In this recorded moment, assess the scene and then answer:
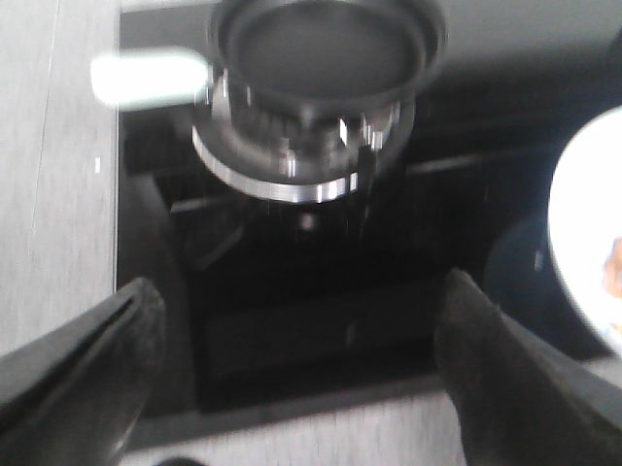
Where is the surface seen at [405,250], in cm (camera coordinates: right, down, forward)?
(6.5, 2.8, 33.2)

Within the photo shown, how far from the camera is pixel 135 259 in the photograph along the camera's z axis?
0.329 meters

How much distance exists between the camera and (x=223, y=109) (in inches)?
14.57

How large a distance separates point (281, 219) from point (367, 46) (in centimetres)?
13.9

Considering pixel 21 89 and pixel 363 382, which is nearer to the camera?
pixel 363 382

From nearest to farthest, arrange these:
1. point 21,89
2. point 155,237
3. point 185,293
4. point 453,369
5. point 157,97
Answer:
point 453,369
point 157,97
point 185,293
point 155,237
point 21,89

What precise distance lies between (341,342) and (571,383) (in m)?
0.236

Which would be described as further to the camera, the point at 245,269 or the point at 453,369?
the point at 245,269

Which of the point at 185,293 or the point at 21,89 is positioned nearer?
the point at 185,293

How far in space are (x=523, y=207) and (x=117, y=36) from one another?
389mm

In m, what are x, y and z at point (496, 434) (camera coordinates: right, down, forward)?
(0.033, 0.040, 0.085)

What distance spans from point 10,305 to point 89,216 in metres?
0.076

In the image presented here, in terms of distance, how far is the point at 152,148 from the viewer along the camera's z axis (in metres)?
0.380

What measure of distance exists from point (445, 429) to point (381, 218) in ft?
0.463

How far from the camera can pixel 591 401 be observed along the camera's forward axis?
0.066 metres

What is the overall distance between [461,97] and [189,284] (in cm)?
26.9

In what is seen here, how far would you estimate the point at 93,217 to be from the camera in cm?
34.9

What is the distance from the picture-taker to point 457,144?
15.01 inches

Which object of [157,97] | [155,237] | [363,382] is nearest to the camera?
[157,97]

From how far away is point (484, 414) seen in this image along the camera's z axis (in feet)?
0.293

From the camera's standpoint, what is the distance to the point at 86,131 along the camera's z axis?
0.392 metres

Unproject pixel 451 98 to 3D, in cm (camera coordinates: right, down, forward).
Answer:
(11.9, -9.6, 40.7)

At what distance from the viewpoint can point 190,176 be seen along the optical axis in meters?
0.366
